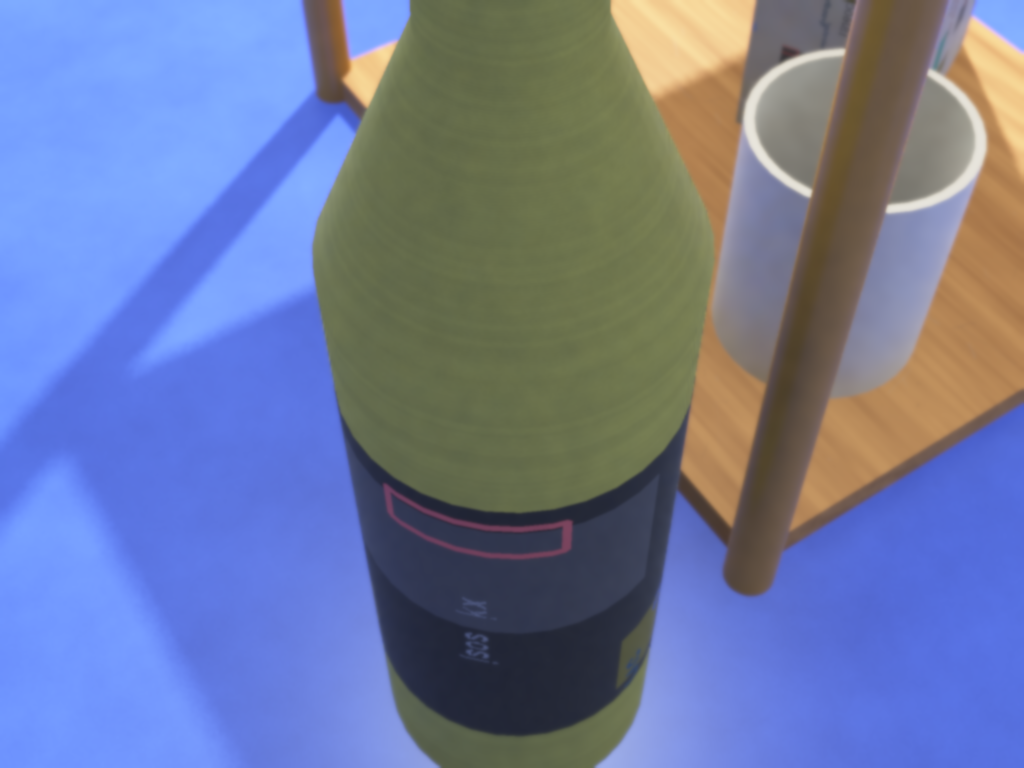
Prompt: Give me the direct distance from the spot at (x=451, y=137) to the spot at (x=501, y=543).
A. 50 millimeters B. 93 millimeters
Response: B.

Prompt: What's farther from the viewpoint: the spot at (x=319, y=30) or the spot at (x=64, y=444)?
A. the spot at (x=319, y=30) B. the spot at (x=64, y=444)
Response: A.

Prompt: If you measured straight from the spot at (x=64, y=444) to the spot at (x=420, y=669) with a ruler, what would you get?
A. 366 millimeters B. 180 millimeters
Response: B.

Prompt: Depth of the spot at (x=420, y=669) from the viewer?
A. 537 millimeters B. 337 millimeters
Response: B.

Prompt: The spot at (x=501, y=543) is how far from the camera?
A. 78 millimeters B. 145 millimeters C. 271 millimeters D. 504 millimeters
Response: C.

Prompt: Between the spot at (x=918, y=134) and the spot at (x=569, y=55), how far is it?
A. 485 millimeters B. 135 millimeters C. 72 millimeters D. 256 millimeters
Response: D.

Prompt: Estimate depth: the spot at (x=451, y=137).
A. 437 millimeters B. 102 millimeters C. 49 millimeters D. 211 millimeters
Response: D.

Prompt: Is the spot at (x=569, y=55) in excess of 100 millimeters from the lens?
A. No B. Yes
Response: B.

